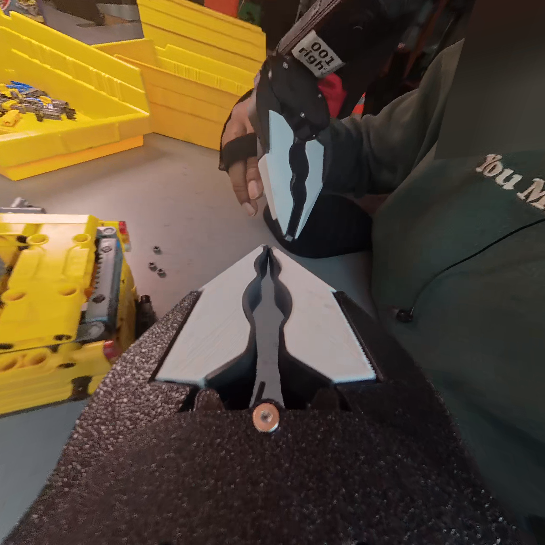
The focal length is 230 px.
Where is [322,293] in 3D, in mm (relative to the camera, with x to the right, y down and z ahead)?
(21, 9, 96)

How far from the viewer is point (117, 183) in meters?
0.309

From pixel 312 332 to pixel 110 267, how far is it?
0.348 feet

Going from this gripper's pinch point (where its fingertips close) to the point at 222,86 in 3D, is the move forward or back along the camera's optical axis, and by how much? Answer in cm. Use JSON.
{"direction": "forward", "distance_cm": 37.1}

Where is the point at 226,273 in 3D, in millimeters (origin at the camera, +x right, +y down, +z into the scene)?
(-22, 0, 109)

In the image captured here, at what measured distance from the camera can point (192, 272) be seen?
24.5 cm

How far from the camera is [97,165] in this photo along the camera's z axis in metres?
0.323

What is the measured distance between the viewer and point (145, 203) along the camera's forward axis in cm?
29.8

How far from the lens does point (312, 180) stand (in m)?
0.204

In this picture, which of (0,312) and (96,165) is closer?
(0,312)

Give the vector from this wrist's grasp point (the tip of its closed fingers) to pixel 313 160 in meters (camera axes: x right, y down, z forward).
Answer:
(0.038, -0.088, 0.056)

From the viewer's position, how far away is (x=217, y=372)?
0.065m

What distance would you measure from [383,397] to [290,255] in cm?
24.7

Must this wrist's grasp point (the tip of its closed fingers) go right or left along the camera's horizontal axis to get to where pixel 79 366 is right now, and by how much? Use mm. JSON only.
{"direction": "left", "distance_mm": 77}

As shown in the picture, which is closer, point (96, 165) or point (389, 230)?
point (389, 230)

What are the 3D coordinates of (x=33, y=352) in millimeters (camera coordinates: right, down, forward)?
(-89, 30, 85)

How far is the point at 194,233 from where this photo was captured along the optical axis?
0.932 ft

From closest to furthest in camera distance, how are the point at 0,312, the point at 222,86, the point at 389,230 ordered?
the point at 0,312, the point at 389,230, the point at 222,86

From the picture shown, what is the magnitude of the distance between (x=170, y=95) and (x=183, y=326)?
45.0cm

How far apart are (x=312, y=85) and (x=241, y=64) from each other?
511mm

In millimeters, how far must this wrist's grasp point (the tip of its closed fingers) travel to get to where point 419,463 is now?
123

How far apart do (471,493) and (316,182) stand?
8.08 inches

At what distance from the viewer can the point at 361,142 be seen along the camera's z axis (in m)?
0.380

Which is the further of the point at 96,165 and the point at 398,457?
the point at 96,165

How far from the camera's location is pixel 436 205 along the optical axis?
234mm

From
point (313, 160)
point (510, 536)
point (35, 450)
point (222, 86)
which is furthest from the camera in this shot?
point (222, 86)

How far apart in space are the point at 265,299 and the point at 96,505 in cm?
20.7
